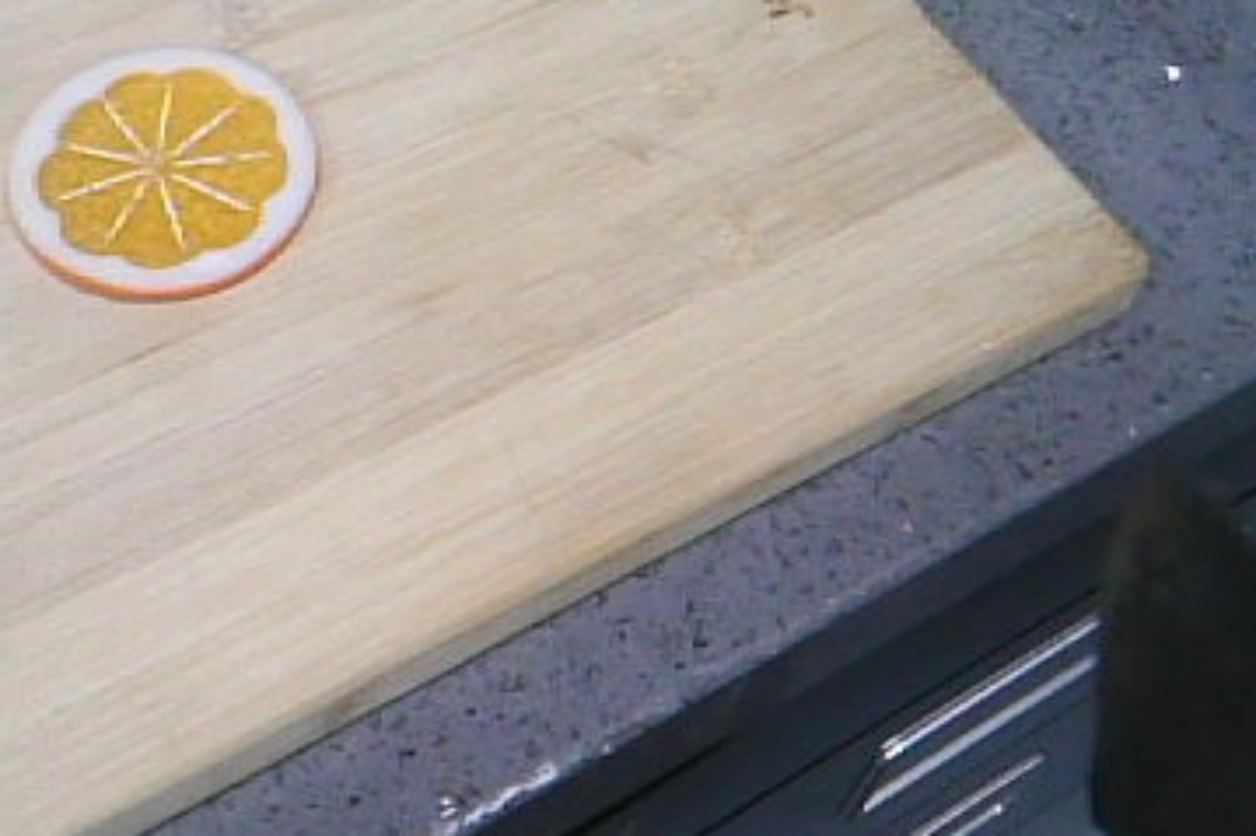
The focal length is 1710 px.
Could you estimate how far the orange seen at (169, 166) is from the camera, in cm? Number only.
Answer:
32.6
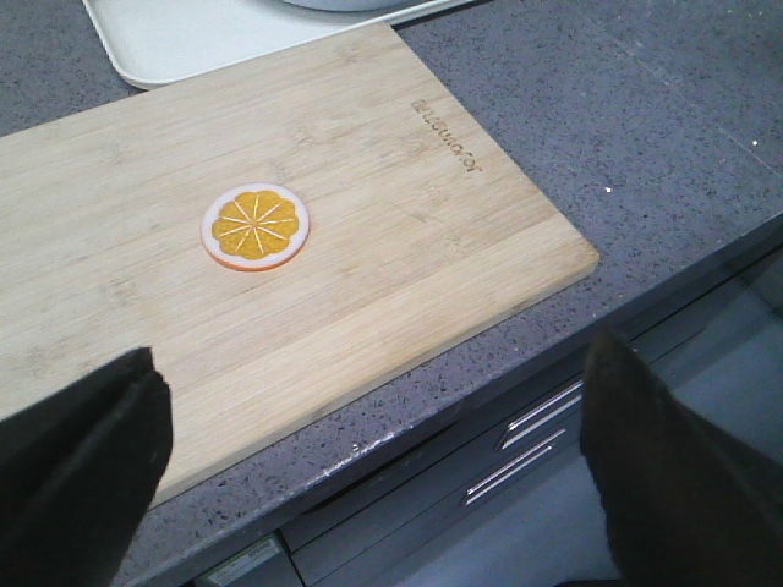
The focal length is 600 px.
Could you estimate how far the orange seen at (257, 225) is from the camera, in cm? Number only.
Answer:
32.6
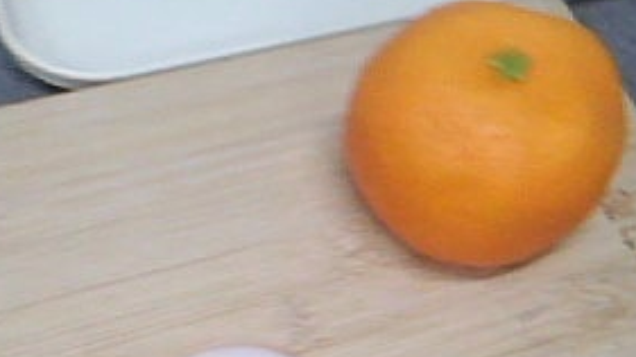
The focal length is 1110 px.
Could you estimate how far the orange seen at (487, 111) is from the camera, in cm? Number only.
Answer:
28.0
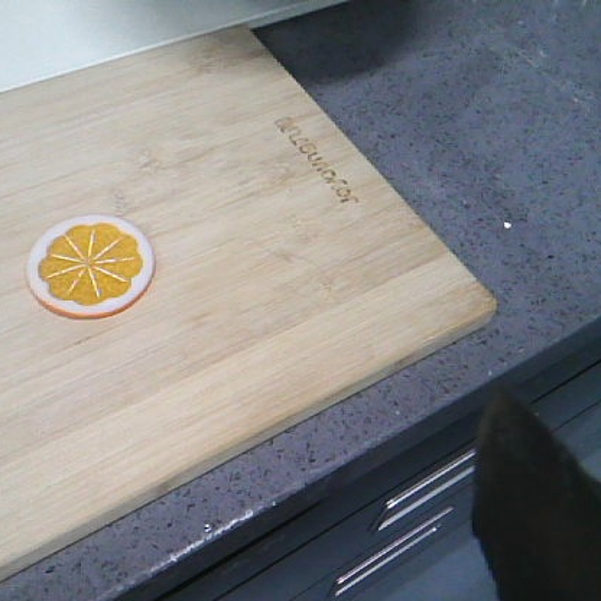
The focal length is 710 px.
Could you estimate how far the orange seen at (91, 263) is from the camera, in cm? Number only.
Answer:
32.6
